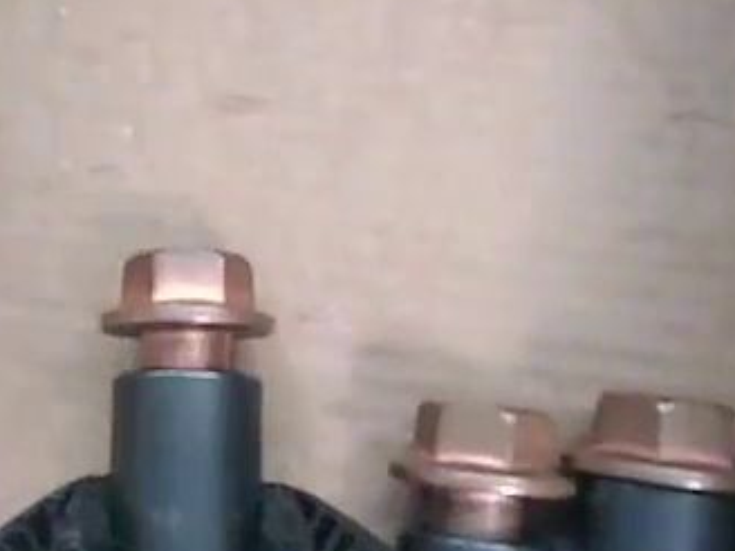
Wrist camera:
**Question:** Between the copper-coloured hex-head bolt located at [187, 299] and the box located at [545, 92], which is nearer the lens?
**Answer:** copper-coloured hex-head bolt

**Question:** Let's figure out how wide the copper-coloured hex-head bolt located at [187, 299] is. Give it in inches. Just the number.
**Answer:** 0.7

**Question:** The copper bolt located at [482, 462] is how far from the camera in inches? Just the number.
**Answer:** 4.6

